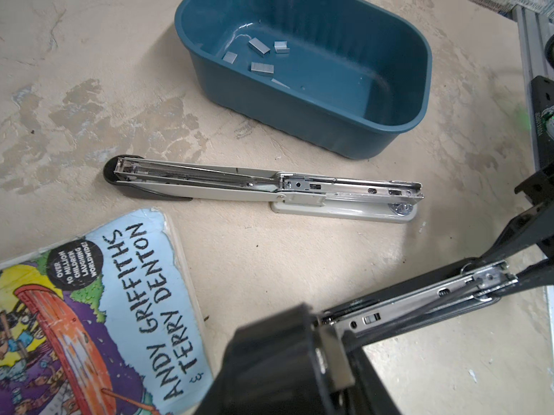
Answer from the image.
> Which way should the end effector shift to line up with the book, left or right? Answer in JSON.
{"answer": "left"}
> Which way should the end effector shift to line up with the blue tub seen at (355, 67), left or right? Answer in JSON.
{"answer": "right"}
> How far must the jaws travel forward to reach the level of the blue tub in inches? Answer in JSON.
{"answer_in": 11.9}
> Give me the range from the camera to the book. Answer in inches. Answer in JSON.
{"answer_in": 5.9}
